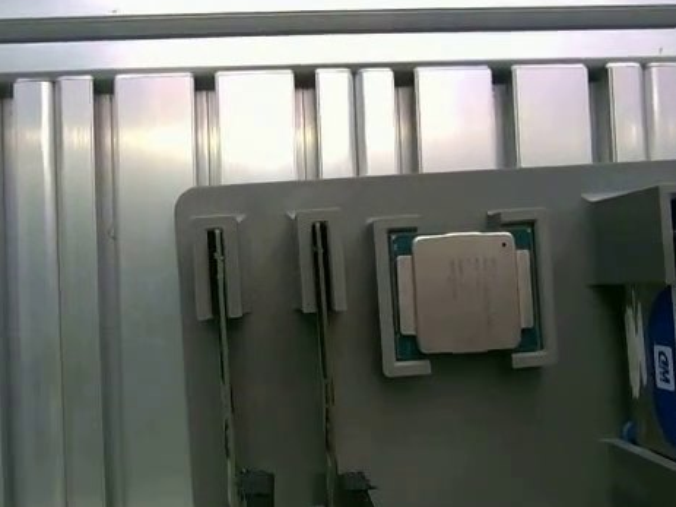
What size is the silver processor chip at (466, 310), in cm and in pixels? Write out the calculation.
Physical size ≈ 4.2 cm
Endpoints: (463, 234), (469, 353)
Apparent size = √((469 − 463)² + (353 − 234)²) = 119 px
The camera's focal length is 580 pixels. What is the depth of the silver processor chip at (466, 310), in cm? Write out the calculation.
Distance = focal length × physical size ÷ apparent size = 580 × 4.2 ÷ 119 = 20.5 cm
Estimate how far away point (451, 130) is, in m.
0.231
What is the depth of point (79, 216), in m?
0.228
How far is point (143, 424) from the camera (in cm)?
22.3
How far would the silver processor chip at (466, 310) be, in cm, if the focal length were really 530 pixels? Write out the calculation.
Distance = focal length × physical size ÷ apparent size = 530 × 4.2 ÷ 119 = 18.7 cm
